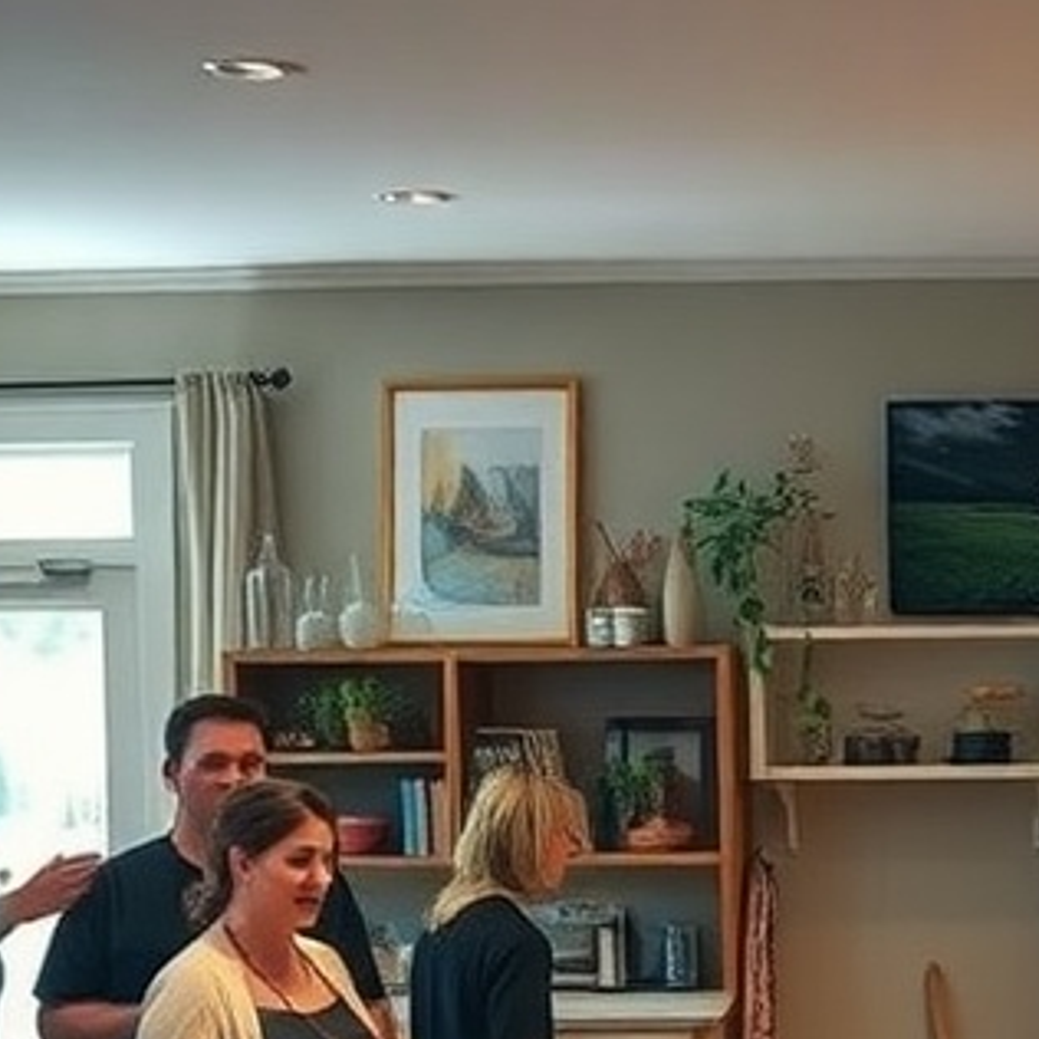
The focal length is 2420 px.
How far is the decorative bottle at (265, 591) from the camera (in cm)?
600.4
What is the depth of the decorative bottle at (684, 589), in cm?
585.2
